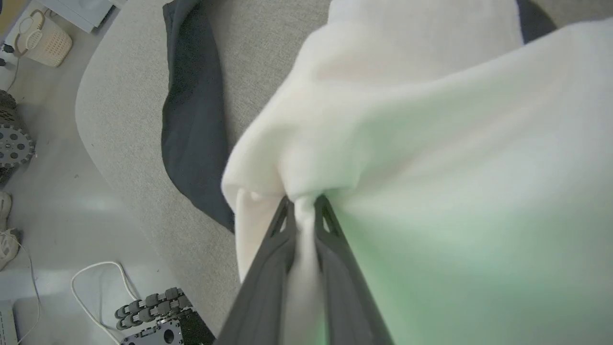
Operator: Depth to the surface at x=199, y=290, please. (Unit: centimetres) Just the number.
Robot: 20
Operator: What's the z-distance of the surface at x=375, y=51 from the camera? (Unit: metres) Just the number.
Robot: 0.13
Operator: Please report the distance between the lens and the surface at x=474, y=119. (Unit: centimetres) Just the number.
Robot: 12
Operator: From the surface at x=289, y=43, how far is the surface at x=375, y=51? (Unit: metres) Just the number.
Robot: 0.09
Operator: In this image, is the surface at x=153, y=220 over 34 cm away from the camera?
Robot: No
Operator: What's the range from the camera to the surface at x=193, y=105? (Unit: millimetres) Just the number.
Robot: 198
